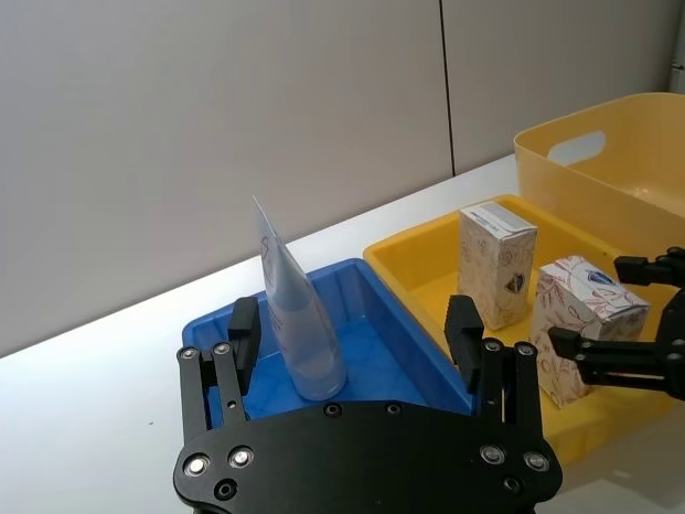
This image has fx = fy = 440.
Input: What's the length of the vector from point column 157, row 71 to point column 601, row 462? In centimetres, please.
Output: 51.0cm
Input: How far back from the lens is point column 601, row 462? In centimetres, please.
Output: 29.2cm
Input: Tell me how far into the scene point column 157, row 71 sits, measured from the camera. In centimetres, please.
Output: 43.6cm
Input: How far into the scene is point column 23, row 79, counting from the camera? In centimetres, please.
Output: 39.0cm
Input: Is it point column 62, row 416 or point column 247, row 82 that's farther from the camera?
Output: Point column 247, row 82
Input: what depth is point column 324, row 43 at
In centimetres, please.
Output: 50.4cm
